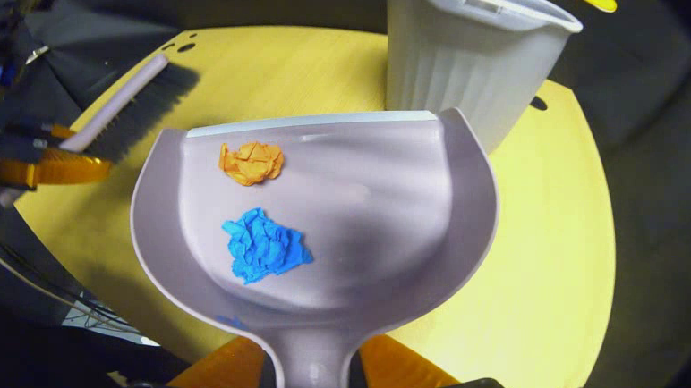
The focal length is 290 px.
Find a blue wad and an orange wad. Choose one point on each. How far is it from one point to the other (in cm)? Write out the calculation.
Blue wad: pixel (263, 247), depth ≈ 15.6 cm
Orange wad: pixel (251, 162), depth ≈ 17.3 cm
Difference across the image ≈ 5.7 cm
Depth difference = 17.3 - 15.6 = 1.7 cm
Distance = sqrt(difference across the image^2 + depth difference^2) = sqrt(5.7^2 + 1.7^2) = 5.9 cm
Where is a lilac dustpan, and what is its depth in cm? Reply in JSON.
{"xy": [360, 229], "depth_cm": 15.8}
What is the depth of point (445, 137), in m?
0.166
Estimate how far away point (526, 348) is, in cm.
21.9
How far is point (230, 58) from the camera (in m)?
0.580
